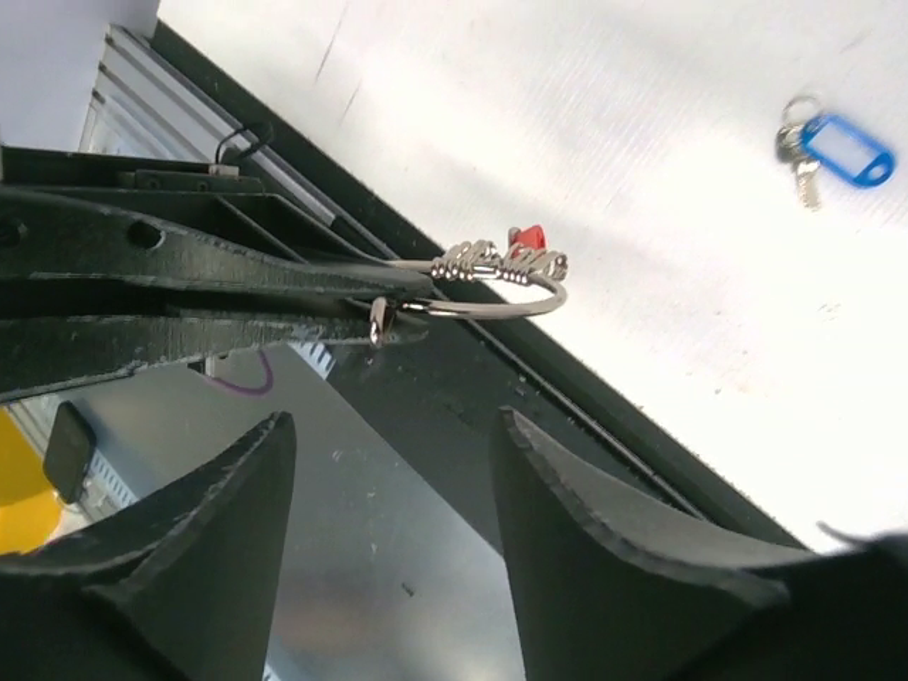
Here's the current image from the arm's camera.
Question: What is the longest measurement of the blue-tagged key (cm)? Just the number.
Answer: 5

